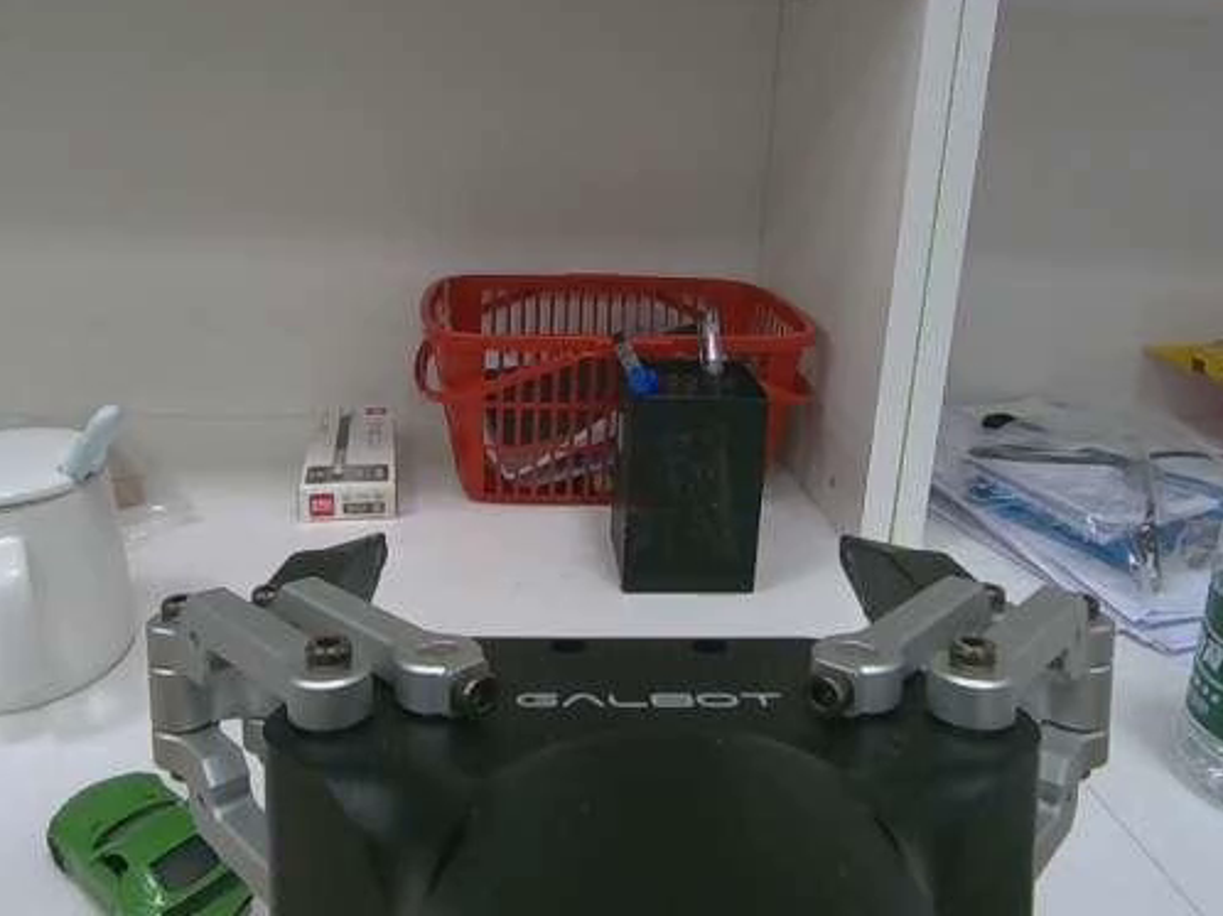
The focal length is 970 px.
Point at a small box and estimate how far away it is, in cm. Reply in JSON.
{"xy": [347, 472], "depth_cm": 58.8}
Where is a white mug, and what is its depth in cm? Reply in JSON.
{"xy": [8, 558], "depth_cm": 36.5}
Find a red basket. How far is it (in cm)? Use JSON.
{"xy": [526, 389], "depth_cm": 57.2}
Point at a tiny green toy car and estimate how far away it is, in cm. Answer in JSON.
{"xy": [128, 843], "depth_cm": 30.0}
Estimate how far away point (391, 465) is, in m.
0.60
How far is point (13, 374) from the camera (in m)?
0.71
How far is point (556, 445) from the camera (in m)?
0.59
